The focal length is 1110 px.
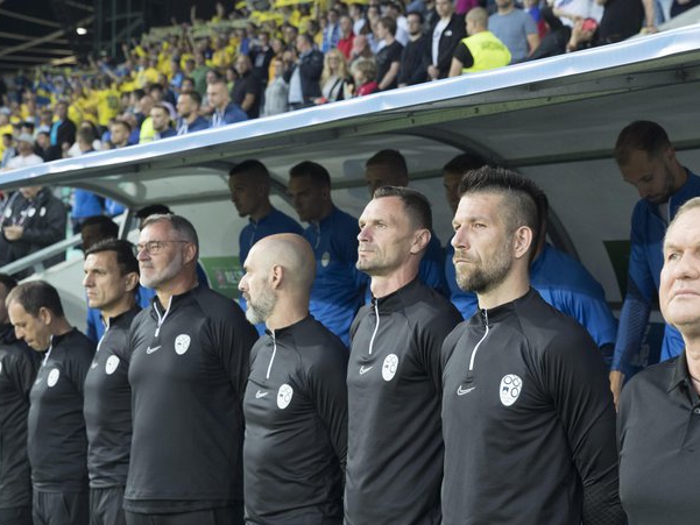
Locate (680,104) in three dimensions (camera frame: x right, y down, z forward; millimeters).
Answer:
(1308, -627, 4301)

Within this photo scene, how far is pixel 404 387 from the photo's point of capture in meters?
3.65

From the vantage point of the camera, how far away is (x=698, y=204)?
2346 mm

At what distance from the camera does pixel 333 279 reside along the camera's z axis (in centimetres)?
560

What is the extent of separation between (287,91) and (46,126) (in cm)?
592

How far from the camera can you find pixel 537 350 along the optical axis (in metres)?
3.17

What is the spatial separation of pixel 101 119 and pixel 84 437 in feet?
53.5

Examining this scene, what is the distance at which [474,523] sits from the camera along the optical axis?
123 inches

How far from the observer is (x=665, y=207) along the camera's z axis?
413 centimetres

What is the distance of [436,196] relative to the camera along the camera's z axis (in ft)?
19.9

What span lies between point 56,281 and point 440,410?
6.26 metres

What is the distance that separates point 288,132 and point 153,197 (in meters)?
3.42

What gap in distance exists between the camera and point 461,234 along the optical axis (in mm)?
3412

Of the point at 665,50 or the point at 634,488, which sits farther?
the point at 665,50

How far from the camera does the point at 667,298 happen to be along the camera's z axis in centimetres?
231

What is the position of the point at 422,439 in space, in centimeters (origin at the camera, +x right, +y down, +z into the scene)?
(24, 58, 362)

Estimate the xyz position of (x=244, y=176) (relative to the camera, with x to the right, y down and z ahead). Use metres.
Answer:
(-0.59, -0.48, 6.18)

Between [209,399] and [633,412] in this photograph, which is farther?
[209,399]

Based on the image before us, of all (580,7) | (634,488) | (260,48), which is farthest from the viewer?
(260,48)

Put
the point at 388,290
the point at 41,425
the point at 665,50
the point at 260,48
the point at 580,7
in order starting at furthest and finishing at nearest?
the point at 260,48 > the point at 580,7 > the point at 41,425 > the point at 388,290 > the point at 665,50

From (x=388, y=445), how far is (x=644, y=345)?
166 centimetres

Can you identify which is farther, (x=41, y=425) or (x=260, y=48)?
(x=260, y=48)

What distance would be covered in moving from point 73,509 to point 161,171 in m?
2.25
